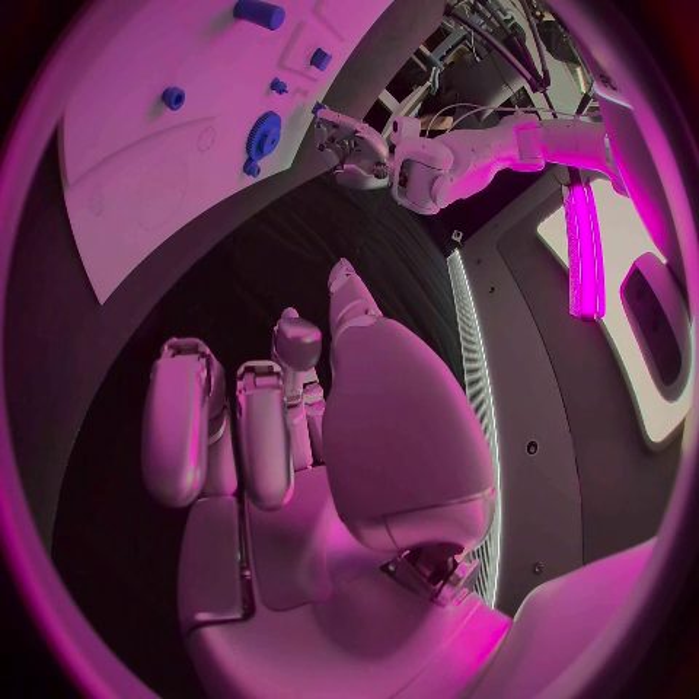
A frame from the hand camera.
Question: which is nearer, the spot at (494, 376) or the spot at (481, 277)
Answer: The spot at (494, 376).

Question: How far is the spot at (513, 393) from the spot at (200, 184)? A rough figure will do. Spell it out.
Answer: One hundred eighty-four centimetres.

Question: If you measured from the camera, would the spot at (194, 175) or the spot at (507, 382) be closer?
Answer: The spot at (194, 175).

Question: Say which is nearer to the lens: the spot at (498, 392) or the spot at (200, 184).
Answer: The spot at (200, 184).

Question: distance from the spot at (494, 376) to the spot at (498, 392)? A rough figure will do. Spell it out.
Answer: Fourteen centimetres.

